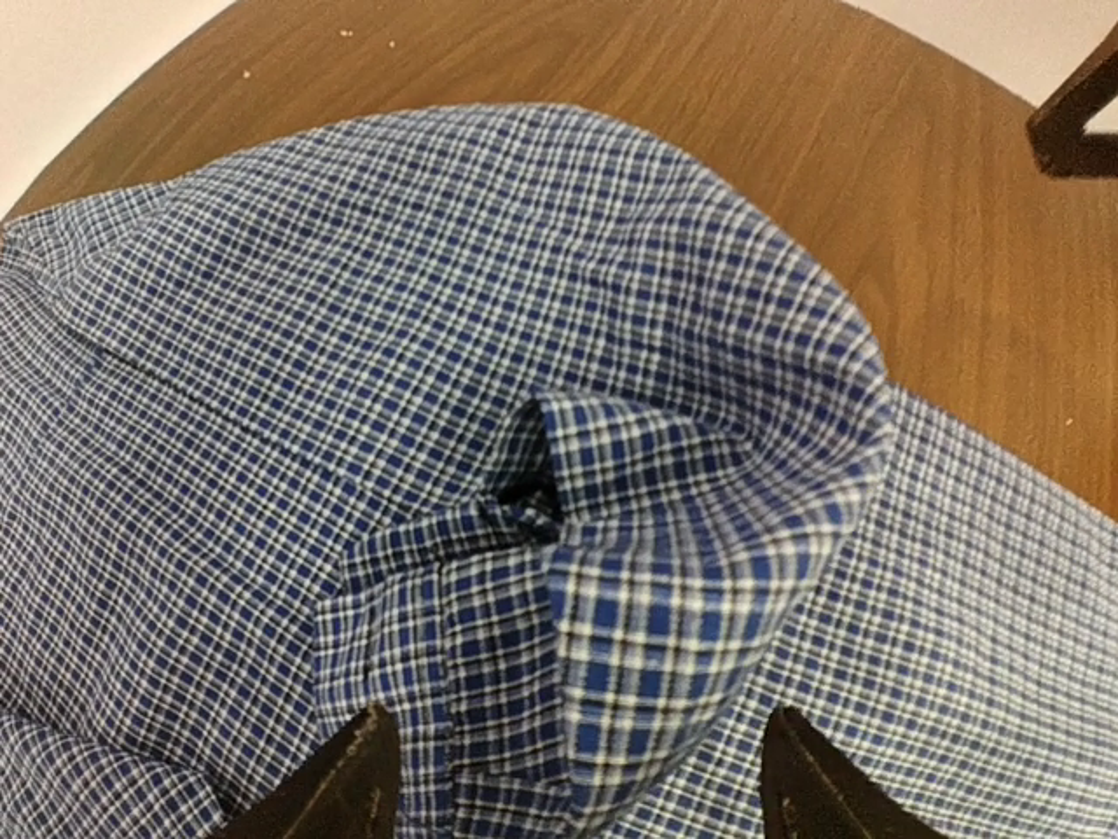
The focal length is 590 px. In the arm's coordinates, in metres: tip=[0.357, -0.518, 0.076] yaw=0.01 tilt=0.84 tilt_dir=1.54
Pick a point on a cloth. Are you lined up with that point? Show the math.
Cloth: at (456, 418)
Going straight down, the gripper lands at: (579, 742)
Offset right in the picture ≈ -0.034 m
Offset up in the picture ≈ 0.085 m
Picture right, in the arm's axes = (cos(yaw), sin(yaw)) = (cos(0.01), sin(0.01)) = (1.000, 0.010)
Picture up, in the arm's axes = (-sin(yaw), cos(yaw)) = (-0.010, 1.000)
Move = offset right * picture right + offset up * picture up = -0.034 * (1.000, 0.010) + 0.085 * (-0.010, 1.000) = (-0.035, 0.085) m
Goal = tip + move = (0.357, -0.518) + (-0.035, 0.085) = (0.322, -0.433) m
Distance to move = sqrt((-0.035)^2 + 0.085^2) = 0.092 m
Lined up (within 0.02 m)? 0.092 >= 0.02, so no
